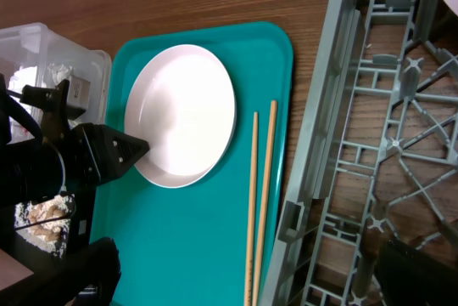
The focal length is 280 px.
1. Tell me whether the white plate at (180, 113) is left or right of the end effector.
Should be left.
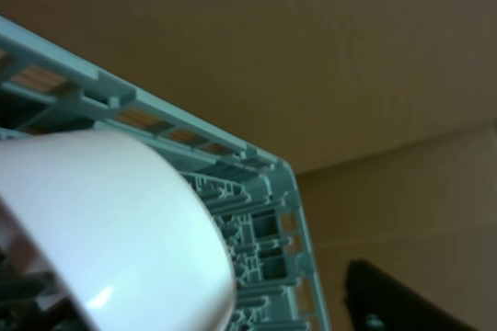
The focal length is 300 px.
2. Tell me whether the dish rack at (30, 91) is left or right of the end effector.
Should be left.
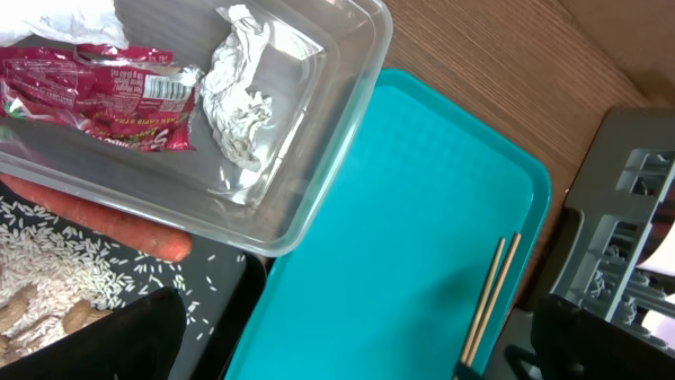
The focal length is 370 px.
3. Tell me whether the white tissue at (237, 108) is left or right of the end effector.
Should be left.
